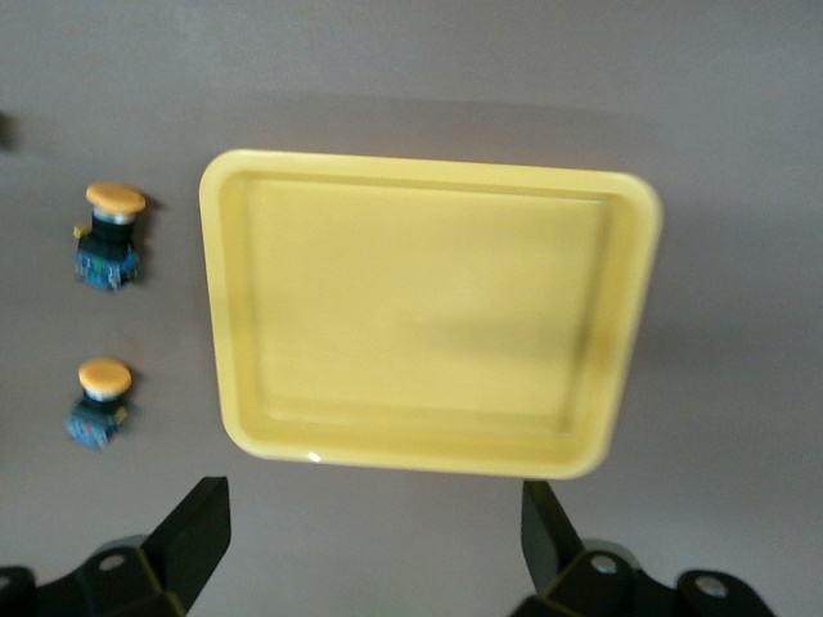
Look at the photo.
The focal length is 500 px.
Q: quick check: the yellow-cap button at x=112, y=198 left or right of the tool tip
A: left
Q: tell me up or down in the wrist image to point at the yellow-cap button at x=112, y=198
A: up
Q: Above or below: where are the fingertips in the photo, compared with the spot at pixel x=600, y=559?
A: above
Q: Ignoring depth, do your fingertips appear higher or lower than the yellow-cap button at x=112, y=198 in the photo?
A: lower
